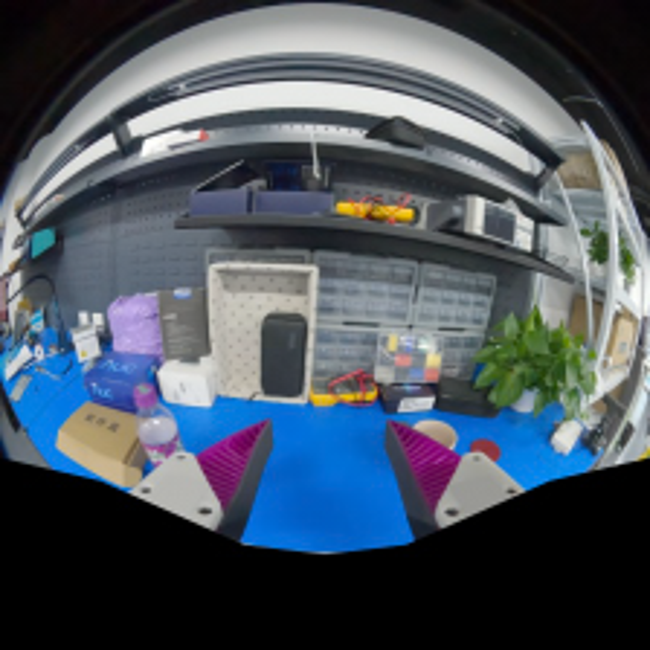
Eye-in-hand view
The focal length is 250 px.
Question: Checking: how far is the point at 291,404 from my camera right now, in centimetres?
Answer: roughly 62.9cm

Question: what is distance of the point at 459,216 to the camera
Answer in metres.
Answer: roughly 0.470m

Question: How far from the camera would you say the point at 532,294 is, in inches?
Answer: roughly 32.5in

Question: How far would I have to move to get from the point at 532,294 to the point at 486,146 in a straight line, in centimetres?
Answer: roughly 65.3cm

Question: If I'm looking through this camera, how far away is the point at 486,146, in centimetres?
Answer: roughly 58.3cm

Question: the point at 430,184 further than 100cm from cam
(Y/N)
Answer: N

